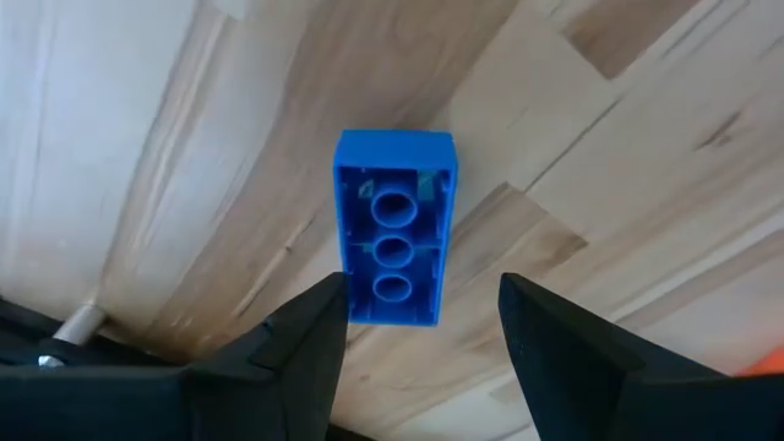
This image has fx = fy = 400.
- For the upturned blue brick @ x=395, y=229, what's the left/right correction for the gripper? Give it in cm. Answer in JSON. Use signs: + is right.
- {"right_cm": -1.0}
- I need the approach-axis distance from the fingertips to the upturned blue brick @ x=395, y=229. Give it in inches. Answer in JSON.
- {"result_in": 0.5}
